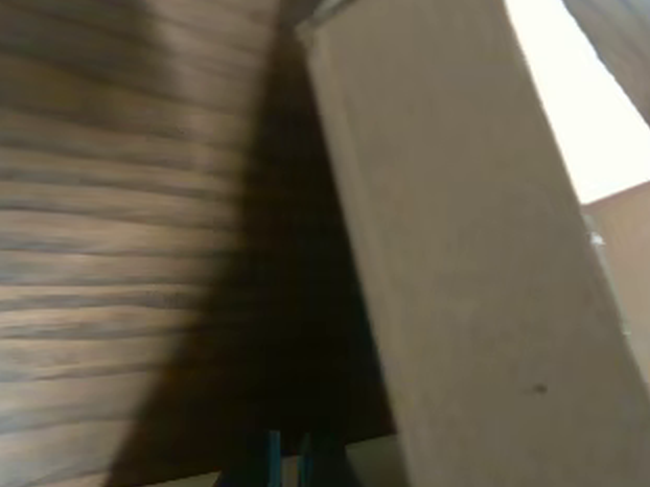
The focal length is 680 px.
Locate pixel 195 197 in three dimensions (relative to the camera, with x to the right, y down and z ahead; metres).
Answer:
(-0.027, -0.010, 0.139)

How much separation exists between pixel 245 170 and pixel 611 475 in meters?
0.091

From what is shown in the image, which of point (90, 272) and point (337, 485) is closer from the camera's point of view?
point (337, 485)

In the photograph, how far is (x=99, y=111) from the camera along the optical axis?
114mm

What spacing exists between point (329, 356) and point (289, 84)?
0.288 ft

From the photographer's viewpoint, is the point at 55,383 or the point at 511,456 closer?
the point at 511,456

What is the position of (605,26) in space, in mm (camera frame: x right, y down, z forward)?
(114, -89, 280)

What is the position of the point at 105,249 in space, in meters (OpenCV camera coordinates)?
(-0.041, 0.001, 0.126)

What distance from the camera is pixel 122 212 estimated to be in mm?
125

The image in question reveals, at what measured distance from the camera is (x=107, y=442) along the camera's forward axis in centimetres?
14.4

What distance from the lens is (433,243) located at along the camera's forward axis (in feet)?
0.349

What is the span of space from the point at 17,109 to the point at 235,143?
49mm

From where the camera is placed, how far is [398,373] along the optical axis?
0.106m

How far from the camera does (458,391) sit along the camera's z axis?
101 millimetres

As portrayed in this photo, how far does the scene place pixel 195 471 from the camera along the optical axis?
0.172 metres

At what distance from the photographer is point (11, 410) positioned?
0.399 ft

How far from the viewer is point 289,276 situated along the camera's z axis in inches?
6.84

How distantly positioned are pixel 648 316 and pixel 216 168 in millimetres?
193

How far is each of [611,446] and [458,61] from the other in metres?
0.060

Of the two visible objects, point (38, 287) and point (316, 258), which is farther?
point (316, 258)

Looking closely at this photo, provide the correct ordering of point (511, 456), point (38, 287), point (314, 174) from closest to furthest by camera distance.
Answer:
point (511, 456) → point (38, 287) → point (314, 174)

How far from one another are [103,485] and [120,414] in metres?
0.018

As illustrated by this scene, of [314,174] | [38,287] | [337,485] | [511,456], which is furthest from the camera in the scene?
[314,174]
